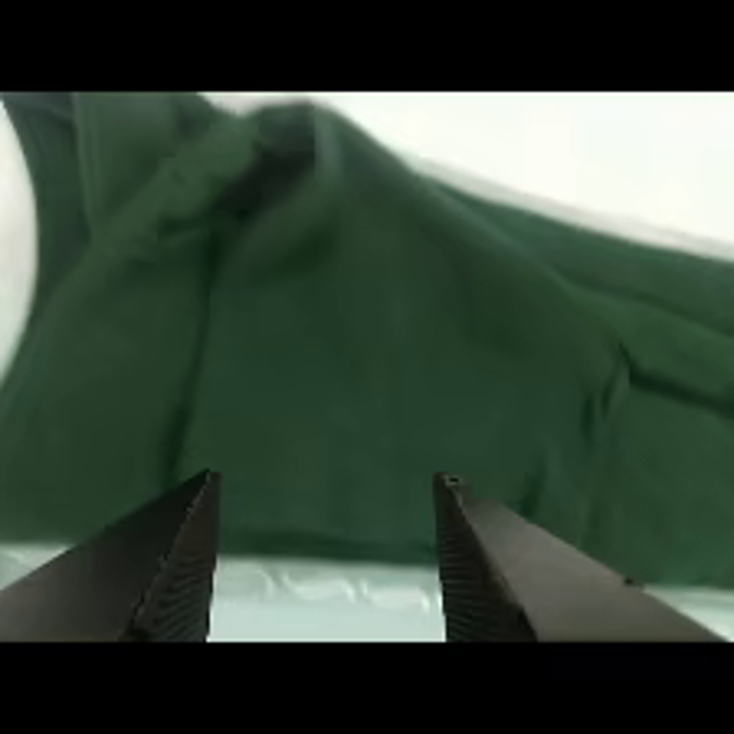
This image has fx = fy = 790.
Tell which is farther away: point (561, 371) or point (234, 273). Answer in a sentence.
I'd go with point (561, 371).
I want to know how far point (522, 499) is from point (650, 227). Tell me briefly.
Roughly 145 millimeters in a straight line.
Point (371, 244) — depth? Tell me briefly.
Approximately 321 millimeters.
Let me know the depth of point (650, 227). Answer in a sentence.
The depth is 374 millimeters.
